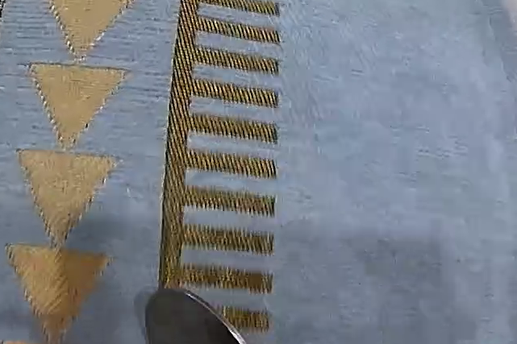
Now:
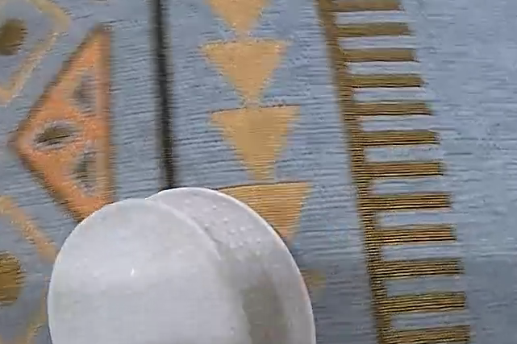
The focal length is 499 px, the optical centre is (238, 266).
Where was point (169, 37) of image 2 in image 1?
out of view
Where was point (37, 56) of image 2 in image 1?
out of view
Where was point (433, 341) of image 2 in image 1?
out of view
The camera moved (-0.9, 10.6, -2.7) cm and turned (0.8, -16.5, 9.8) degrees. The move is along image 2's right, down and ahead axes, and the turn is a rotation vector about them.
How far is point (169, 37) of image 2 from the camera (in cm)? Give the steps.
In image 1: out of view, so can't triangulate
Estimated depth ~ 16.3 cm
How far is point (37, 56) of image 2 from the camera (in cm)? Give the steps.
In image 1: out of view, so can't triangulate
Estimated depth ~ 17.0 cm
